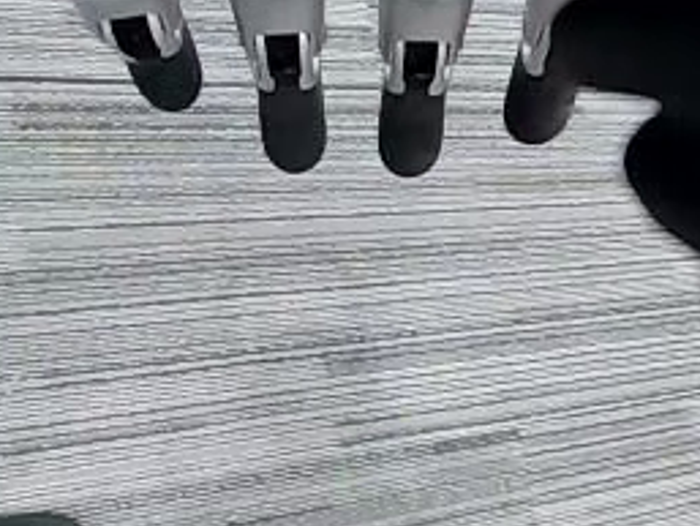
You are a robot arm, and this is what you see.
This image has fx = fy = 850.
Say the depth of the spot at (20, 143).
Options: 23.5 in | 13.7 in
23.5 in

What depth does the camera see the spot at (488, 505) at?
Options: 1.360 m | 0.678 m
0.678 m

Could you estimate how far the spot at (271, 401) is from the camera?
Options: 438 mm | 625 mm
625 mm

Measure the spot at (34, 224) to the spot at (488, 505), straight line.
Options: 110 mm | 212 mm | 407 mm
407 mm

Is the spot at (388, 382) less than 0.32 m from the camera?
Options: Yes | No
No

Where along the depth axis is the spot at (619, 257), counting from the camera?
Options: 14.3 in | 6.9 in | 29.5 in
29.5 in

